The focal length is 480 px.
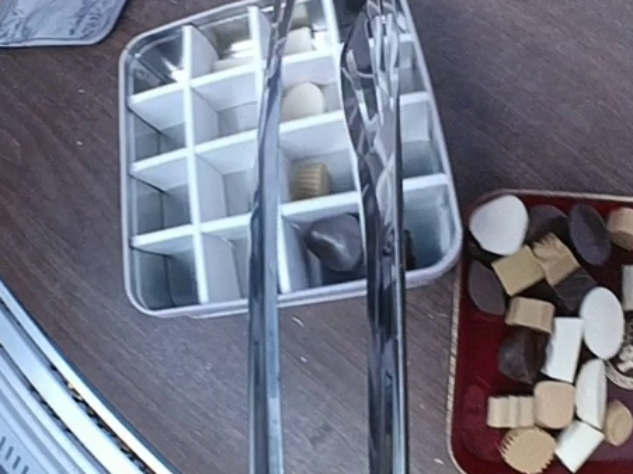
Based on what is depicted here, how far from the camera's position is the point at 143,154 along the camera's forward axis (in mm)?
287

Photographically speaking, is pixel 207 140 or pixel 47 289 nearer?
pixel 207 140

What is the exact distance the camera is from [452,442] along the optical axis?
0.239m

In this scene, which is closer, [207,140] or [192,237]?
[192,237]

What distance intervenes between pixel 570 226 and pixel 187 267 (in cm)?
23.7

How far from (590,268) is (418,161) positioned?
123mm

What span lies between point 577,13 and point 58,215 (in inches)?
16.45

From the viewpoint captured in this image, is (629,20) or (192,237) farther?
(629,20)

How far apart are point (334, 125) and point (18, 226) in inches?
10.87

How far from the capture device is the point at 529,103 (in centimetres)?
28.0

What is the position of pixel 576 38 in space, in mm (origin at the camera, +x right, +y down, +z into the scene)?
(180, -142, 280)

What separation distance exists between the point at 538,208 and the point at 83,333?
315 millimetres

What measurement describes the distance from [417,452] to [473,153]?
185 mm

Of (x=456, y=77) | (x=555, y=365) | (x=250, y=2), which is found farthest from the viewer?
(x=456, y=77)

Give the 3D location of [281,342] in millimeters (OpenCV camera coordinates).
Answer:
(-22, 65, 286)

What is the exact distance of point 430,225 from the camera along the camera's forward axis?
0.268 metres

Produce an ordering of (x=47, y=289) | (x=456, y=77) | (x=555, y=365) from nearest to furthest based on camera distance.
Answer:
1. (x=555, y=365)
2. (x=456, y=77)
3. (x=47, y=289)

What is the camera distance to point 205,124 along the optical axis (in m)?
0.282

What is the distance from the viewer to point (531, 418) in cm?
22.8

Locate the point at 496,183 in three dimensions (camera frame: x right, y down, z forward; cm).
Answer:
(10.9, -3.4, 27.6)

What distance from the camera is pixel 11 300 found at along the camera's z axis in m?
0.334

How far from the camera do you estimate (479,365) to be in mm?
256

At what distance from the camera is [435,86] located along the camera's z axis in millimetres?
294
